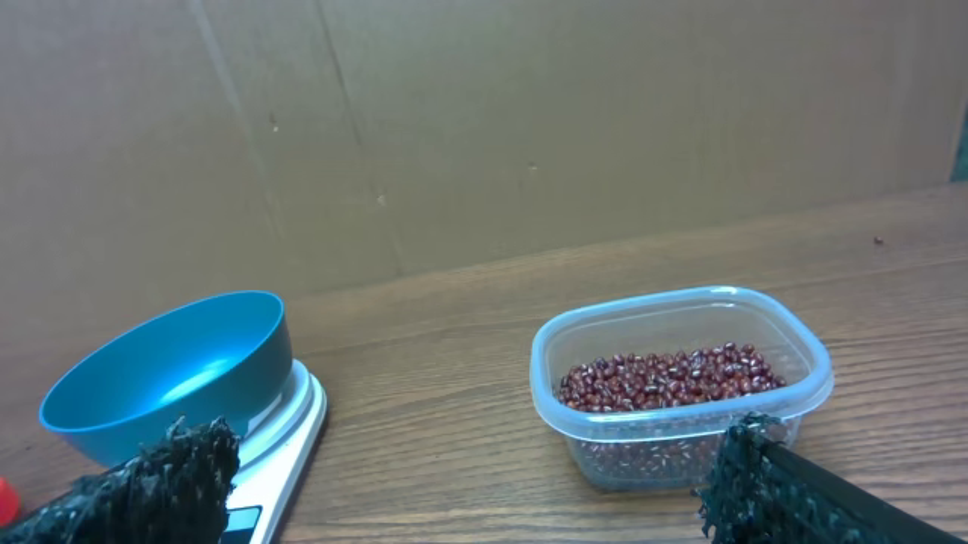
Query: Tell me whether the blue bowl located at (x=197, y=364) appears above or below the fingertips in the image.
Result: above
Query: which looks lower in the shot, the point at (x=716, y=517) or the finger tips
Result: the point at (x=716, y=517)
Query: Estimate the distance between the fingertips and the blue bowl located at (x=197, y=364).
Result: 42.4 centimetres
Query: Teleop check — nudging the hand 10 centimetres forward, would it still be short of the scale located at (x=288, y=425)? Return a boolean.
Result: true
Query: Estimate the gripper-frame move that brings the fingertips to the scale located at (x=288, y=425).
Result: 14.5 centimetres left, 18.7 centimetres down, 21.1 centimetres forward
